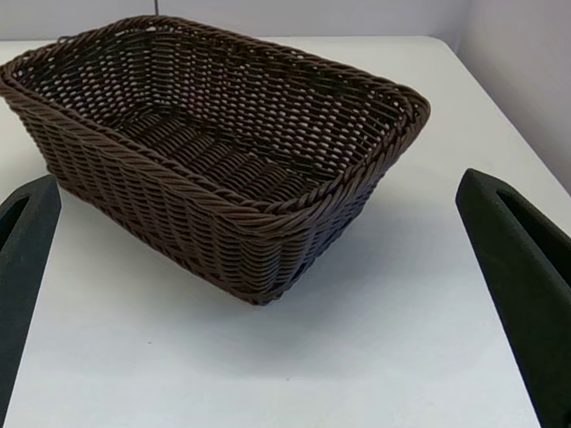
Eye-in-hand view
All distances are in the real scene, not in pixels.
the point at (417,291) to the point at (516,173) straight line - 18.7 centimetres
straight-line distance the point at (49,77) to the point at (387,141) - 27.8 centimetres
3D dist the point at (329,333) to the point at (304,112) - 19.4 centimetres
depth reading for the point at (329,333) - 32.9 centimetres
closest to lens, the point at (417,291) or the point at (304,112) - The point at (417,291)
